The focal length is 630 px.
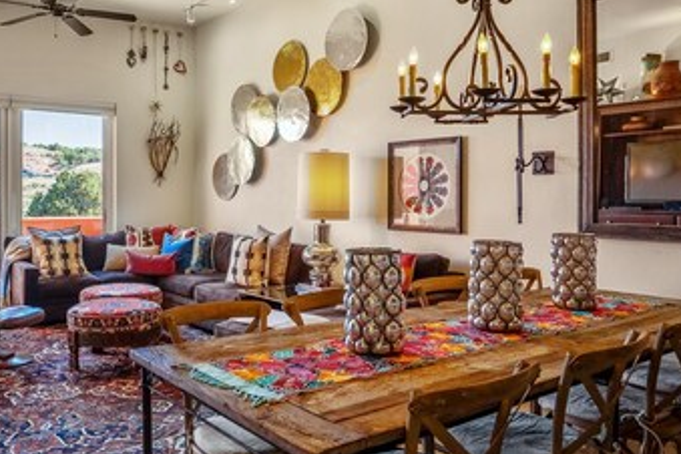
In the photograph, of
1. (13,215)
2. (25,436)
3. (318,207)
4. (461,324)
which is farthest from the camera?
(13,215)

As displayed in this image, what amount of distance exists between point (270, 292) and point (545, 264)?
200 centimetres

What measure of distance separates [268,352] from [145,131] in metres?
5.74

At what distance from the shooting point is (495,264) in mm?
2382

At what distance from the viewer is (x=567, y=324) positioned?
2.58 meters

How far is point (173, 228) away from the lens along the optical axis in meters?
6.84

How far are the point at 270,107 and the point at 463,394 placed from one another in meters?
5.10

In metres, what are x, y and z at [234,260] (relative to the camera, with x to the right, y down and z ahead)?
(-0.97, 0.29, 5.57)

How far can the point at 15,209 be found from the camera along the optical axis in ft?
20.6

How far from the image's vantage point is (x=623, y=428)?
93.7 inches

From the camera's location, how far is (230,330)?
4.03 metres

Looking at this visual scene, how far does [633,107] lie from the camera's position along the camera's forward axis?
3691mm

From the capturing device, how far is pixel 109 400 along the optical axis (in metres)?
3.69

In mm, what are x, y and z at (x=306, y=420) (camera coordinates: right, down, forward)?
(-86, 448, 1485)

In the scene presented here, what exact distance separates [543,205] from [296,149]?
2.56 m

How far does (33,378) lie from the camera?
4035 millimetres

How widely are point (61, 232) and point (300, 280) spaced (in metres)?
2.46

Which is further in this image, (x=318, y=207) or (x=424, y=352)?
(x=318, y=207)

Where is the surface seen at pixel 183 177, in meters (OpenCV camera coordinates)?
(-1.93, -0.61, 7.49)

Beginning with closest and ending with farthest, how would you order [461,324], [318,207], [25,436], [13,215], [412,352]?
1. [412,352]
2. [461,324]
3. [25,436]
4. [318,207]
5. [13,215]

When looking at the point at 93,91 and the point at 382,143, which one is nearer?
the point at 382,143

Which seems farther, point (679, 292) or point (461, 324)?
point (679, 292)

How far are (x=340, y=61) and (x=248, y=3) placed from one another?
1724 mm
